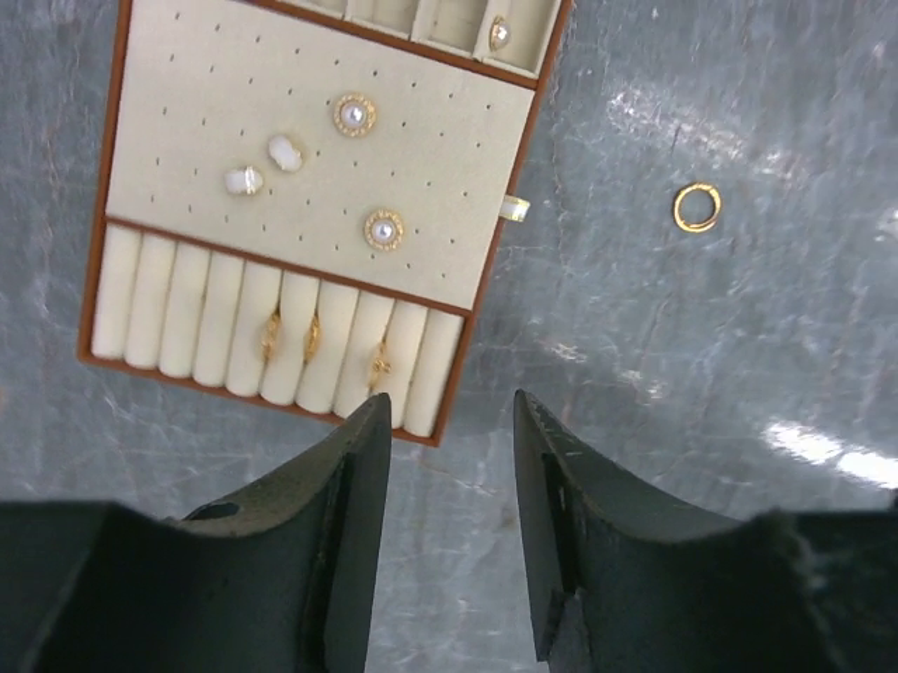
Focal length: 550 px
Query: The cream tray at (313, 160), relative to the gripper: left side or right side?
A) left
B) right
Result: A
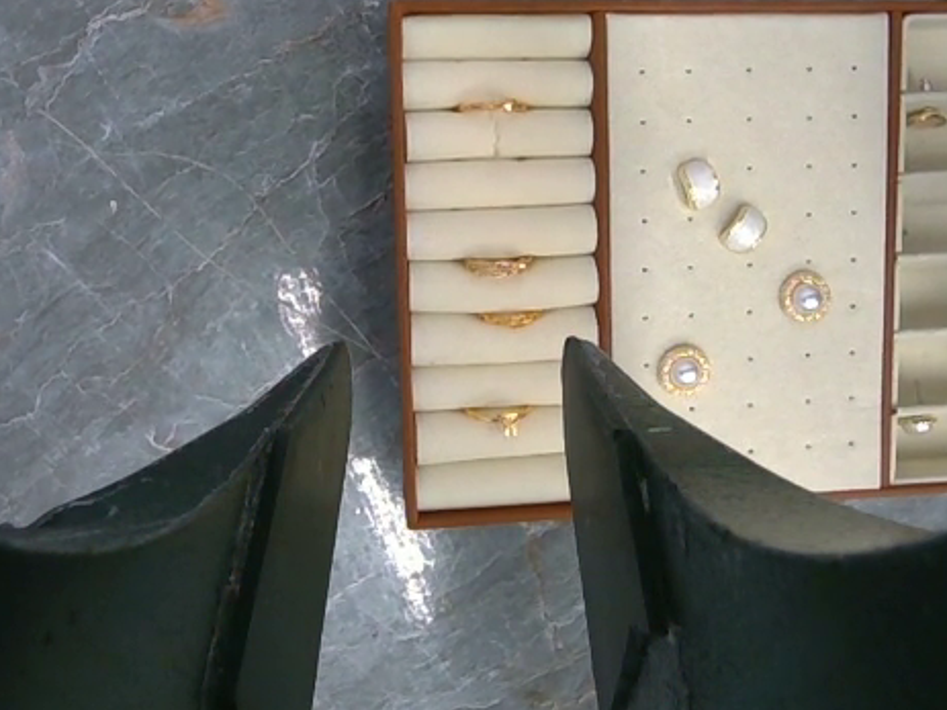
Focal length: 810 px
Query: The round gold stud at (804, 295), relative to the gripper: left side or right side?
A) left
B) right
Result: B
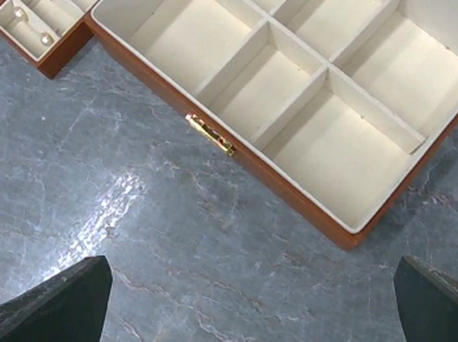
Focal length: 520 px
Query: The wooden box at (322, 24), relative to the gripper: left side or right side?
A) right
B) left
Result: A
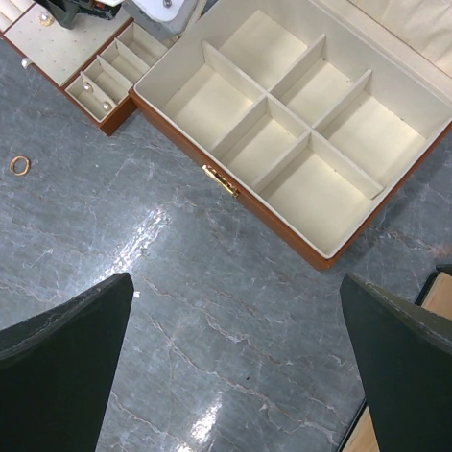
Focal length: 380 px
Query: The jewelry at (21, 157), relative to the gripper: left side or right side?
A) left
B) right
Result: A
